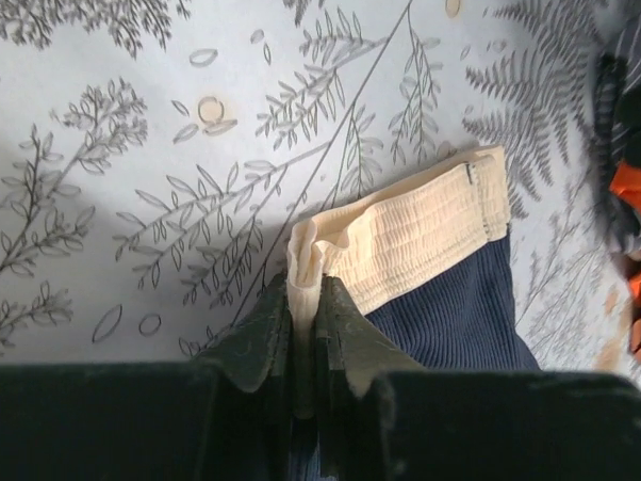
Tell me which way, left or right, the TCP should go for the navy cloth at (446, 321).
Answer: right
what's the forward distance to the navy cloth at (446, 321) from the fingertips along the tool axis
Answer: 9 millimeters
